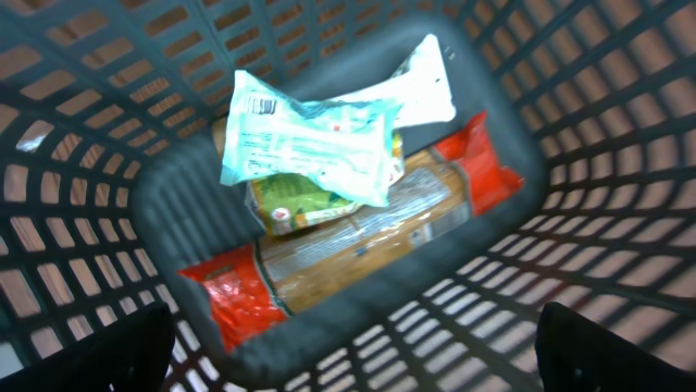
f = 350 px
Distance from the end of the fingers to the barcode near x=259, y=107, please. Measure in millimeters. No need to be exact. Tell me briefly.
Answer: Looks like 206 millimetres.
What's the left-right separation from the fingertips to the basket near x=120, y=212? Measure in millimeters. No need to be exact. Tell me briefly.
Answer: Estimate: 190 millimetres left.
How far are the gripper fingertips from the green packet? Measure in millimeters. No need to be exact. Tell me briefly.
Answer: I'd put it at 191 millimetres.
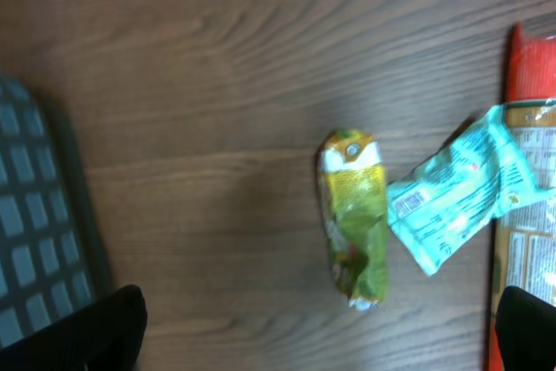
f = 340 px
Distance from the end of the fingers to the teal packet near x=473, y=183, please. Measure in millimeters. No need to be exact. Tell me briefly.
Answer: Looks like 215 millimetres.
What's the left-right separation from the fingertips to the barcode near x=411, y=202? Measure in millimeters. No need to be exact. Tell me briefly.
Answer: Estimate: 80 millimetres right.
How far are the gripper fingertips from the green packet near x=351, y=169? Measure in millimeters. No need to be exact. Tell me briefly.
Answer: I'd put it at 163 millimetres.
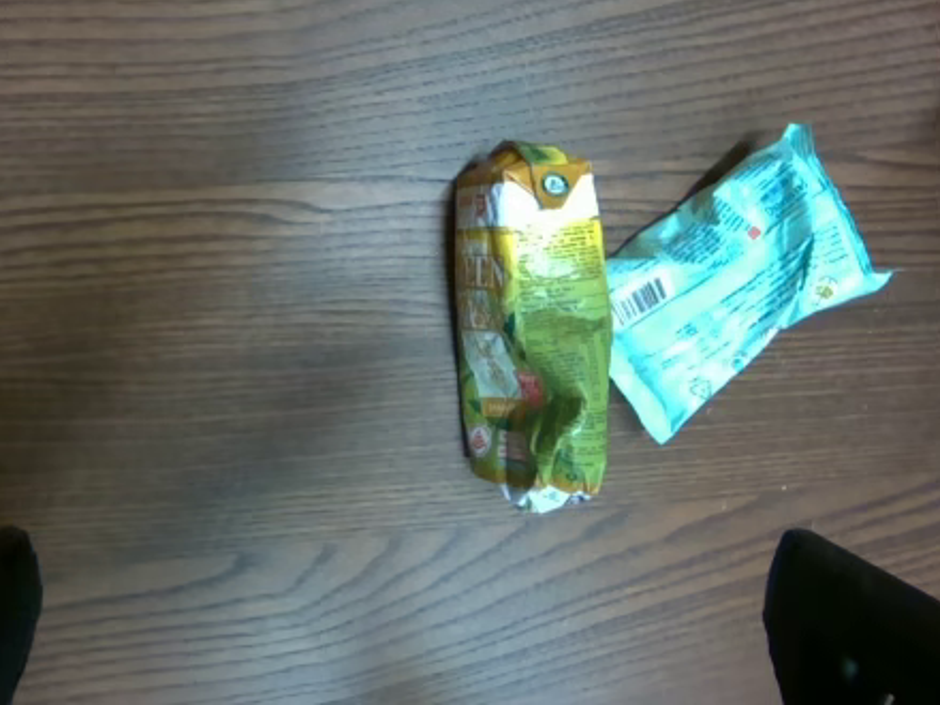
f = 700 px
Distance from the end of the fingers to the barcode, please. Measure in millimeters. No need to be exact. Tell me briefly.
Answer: Looks like 231 millimetres.
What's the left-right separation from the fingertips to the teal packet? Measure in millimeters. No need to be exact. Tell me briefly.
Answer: Estimate: 155 millimetres right.
